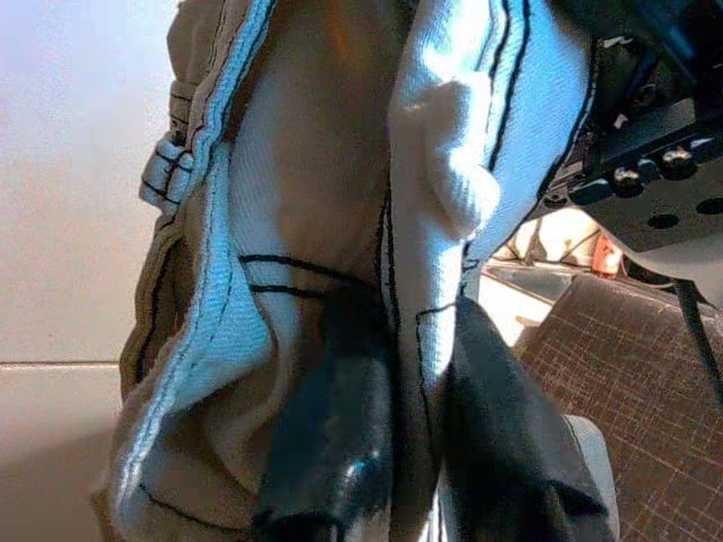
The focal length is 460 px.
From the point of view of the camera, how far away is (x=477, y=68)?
6.5cm

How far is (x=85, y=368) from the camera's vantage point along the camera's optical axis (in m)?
0.26

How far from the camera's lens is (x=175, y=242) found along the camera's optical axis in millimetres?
97

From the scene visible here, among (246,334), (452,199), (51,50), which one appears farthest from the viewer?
(51,50)

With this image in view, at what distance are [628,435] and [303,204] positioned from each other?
25.58 inches

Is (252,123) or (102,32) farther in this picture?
(102,32)

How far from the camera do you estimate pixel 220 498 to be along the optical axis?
86 millimetres

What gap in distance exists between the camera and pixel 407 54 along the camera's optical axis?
6.4cm

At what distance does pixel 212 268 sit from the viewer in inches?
3.35

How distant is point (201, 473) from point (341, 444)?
45mm

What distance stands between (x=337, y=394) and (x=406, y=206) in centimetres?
2.8

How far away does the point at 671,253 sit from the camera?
0.383 ft

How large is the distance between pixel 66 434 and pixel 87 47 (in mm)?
213

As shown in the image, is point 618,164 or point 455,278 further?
point 618,164

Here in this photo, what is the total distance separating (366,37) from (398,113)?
0.070 feet

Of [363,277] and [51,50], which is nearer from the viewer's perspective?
[363,277]

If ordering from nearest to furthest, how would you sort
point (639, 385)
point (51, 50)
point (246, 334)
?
point (246, 334) < point (51, 50) < point (639, 385)

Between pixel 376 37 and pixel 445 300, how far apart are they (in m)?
0.05

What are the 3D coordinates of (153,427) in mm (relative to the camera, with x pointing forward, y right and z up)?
(81, -37, -28)

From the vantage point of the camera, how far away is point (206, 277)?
0.08 meters

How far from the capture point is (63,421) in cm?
26.5

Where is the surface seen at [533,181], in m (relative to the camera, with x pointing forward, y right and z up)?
(0.085, 0.031, 0.017)

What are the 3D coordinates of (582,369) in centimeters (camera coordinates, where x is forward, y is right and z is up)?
(65.7, 31.1, -14.3)
